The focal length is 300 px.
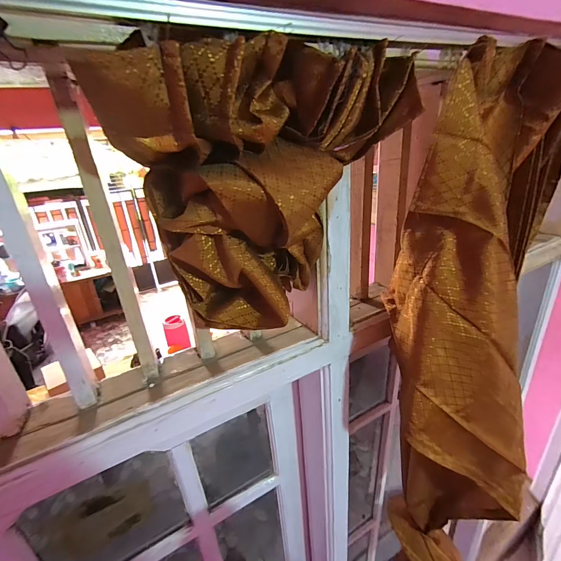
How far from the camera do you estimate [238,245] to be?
0.275 meters

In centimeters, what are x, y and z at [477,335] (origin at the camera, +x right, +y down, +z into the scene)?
(20.7, 5.8, 31.9)

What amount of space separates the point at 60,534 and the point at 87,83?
1.732 ft

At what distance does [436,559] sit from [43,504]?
2.378 ft

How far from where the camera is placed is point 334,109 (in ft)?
0.802

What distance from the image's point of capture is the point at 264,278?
0.962 feet

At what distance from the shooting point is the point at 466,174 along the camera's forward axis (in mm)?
301

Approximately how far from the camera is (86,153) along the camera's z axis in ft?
0.861

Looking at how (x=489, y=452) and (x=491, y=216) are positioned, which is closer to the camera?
(x=491, y=216)

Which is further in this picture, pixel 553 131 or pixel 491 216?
pixel 553 131

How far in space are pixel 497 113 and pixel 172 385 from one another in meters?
0.481

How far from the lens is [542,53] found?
12.17 inches

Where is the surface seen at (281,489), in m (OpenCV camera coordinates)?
(0.003, 0.392, 0.570)

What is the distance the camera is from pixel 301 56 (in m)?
0.234

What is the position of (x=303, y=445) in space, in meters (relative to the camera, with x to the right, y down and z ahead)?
(0.043, 0.306, 0.565)

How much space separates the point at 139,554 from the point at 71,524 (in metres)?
0.131

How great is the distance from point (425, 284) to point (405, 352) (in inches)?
3.34

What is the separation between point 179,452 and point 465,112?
1.778 ft

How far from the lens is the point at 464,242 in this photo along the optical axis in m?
0.309

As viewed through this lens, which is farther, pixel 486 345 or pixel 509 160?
pixel 509 160

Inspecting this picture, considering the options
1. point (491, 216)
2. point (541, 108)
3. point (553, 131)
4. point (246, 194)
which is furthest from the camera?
point (553, 131)

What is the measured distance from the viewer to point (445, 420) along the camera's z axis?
0.353 metres

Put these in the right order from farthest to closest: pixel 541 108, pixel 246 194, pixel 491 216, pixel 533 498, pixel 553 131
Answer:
pixel 533 498 > pixel 553 131 > pixel 541 108 > pixel 491 216 > pixel 246 194
